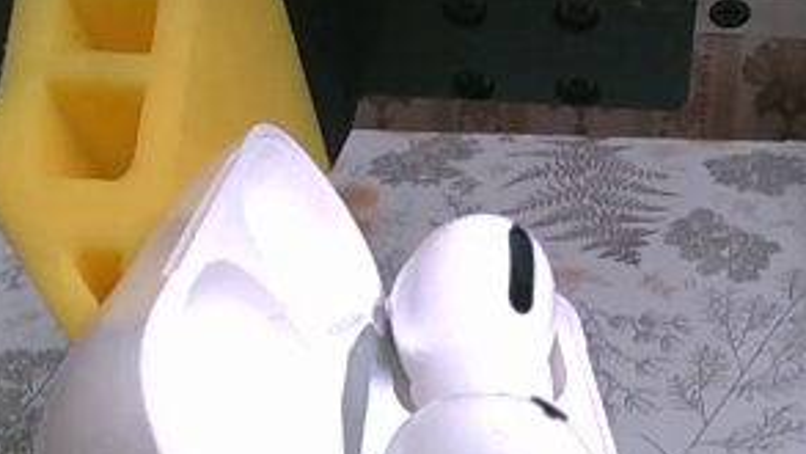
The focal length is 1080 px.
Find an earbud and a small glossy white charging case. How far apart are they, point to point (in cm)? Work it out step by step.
Earbud: pixel (474, 295), depth: about 9.3 cm
Small glossy white charging case: pixel (224, 414), depth: about 6.4 cm
Offset in the image plane: about 1.6 cm
Depth offset = 9.3 - 6.4 = 2.9 cm
Straight-line distance = sqrt(offset in the image plane^2 + depth offset^2) = sqrt(1.6^2 + 2.9^2) = 3.3 cm
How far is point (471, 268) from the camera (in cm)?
9.5
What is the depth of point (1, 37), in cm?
10.7
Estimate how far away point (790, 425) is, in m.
0.433
